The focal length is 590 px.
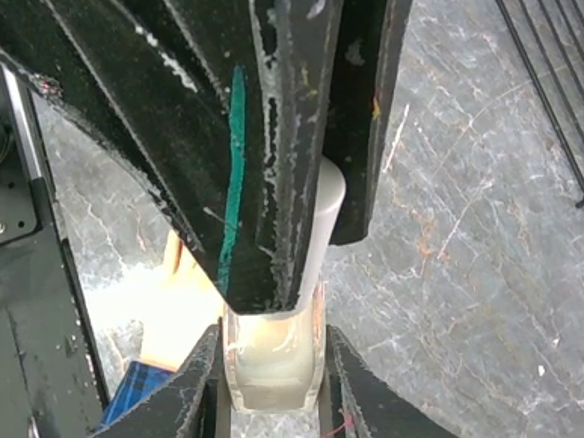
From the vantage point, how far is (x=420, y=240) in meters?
0.512

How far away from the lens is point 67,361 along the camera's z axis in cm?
51.0

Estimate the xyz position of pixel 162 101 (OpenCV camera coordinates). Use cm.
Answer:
(-1.6, -1.5, 7.5)

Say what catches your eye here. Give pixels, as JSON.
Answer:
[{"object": "small clear bottle", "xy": [276, 355]}]

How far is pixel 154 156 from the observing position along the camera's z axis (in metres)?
0.083

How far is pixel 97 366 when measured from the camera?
51.3 centimetres

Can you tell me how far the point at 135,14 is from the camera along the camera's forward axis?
0.068m

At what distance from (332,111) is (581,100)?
508 millimetres

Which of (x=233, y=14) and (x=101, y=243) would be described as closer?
(x=233, y=14)

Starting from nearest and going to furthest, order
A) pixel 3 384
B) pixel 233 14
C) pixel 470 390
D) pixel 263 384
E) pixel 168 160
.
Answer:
pixel 233 14, pixel 168 160, pixel 263 384, pixel 470 390, pixel 3 384

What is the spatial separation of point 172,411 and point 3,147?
524mm

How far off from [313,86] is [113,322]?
1.605 ft

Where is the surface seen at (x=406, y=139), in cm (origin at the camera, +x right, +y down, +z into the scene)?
(10.2, -7.0, 53.5)

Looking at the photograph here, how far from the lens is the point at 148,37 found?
6.9 centimetres

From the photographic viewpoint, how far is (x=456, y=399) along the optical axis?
47.7cm

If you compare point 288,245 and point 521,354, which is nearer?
point 288,245

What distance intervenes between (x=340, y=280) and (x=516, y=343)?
155 mm

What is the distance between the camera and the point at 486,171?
0.522 m
